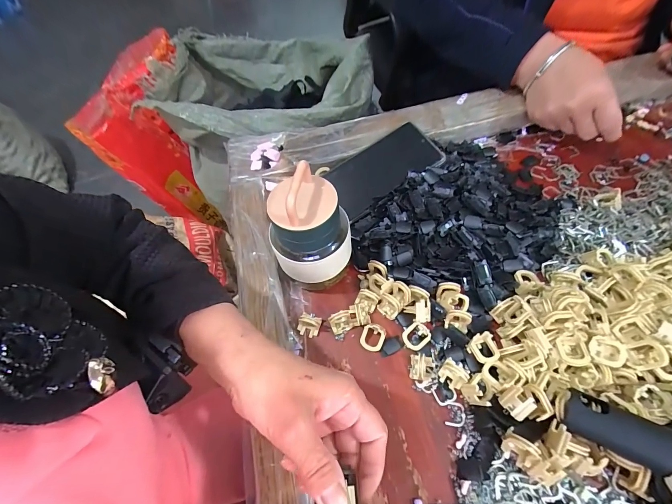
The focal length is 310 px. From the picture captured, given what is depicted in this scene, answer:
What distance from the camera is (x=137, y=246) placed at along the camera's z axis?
24.4cm

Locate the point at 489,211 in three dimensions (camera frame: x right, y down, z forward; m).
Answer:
(0.165, -0.044, 0.332)

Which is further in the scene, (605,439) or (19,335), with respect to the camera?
(605,439)

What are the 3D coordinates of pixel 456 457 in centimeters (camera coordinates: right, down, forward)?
(9.7, 16.6, 25.1)

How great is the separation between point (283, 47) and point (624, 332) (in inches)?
30.26

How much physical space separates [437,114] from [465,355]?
0.309m

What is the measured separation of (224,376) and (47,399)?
0.287ft

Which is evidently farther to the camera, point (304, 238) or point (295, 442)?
point (304, 238)

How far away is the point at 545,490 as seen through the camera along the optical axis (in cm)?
23.2

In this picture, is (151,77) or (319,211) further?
(151,77)

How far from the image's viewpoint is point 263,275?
1.094ft

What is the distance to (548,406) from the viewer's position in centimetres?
24.3

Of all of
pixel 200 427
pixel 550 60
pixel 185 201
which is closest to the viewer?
pixel 200 427

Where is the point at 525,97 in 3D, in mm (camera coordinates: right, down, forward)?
(241, -197, 395)

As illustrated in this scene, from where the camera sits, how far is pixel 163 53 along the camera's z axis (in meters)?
0.768

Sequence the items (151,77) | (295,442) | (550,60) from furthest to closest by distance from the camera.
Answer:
(151,77)
(550,60)
(295,442)

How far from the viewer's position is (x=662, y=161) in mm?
381

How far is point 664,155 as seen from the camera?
39.2 centimetres

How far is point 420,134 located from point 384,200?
99 mm

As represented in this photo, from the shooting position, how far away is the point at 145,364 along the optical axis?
0.212 m

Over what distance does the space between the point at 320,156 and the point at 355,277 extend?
0.169 m

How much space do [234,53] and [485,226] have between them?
2.410 feet

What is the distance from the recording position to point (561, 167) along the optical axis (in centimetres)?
39.2
